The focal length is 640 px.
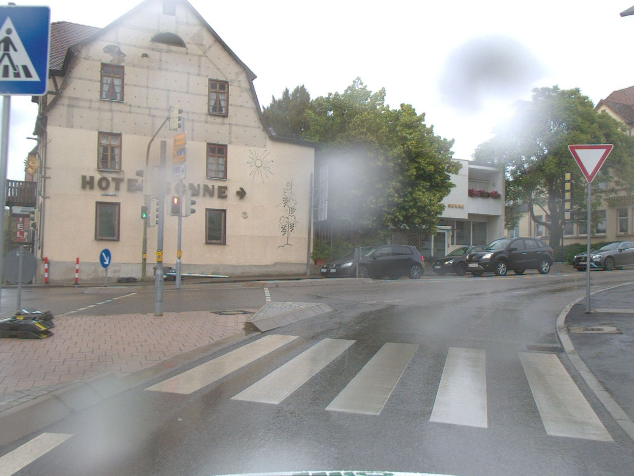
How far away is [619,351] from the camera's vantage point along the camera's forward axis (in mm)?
8778

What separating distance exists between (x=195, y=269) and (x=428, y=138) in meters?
16.7

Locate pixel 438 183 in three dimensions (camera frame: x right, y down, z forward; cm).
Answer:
(702, -303, 3711)

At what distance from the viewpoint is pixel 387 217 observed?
3510 cm

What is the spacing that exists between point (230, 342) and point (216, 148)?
22914 millimetres

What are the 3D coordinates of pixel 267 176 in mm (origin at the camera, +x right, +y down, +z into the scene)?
(-2501, -2964, 32335)

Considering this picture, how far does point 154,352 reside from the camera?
8.43 meters

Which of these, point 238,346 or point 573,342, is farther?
point 573,342

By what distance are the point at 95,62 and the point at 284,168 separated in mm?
27388

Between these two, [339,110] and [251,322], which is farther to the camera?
[339,110]

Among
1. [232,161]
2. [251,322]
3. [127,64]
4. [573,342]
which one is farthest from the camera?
[232,161]

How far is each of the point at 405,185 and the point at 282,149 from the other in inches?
300

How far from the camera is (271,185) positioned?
32.4m

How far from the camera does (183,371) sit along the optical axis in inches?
287

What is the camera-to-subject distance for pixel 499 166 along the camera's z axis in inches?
1825

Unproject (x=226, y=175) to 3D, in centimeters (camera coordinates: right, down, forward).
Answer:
(-448, -293, 3137)

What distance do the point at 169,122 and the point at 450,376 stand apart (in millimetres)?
25216

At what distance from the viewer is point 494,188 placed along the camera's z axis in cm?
4776

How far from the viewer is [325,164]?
32268mm

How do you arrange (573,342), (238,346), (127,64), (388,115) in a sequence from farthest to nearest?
(388,115), (573,342), (238,346), (127,64)

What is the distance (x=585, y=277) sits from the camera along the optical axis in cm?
2470

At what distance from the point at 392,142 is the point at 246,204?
9.45 metres
